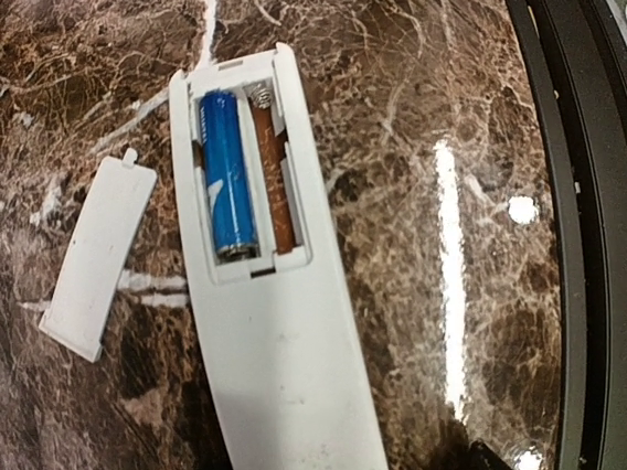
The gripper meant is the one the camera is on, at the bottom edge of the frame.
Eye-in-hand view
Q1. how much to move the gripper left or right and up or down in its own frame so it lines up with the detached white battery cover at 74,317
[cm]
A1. 8.8 cm left and 3.2 cm up

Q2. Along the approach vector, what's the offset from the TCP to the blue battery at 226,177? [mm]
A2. ~24 mm

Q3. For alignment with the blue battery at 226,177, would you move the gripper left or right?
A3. Left

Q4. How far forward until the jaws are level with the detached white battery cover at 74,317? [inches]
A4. ~0.8 in

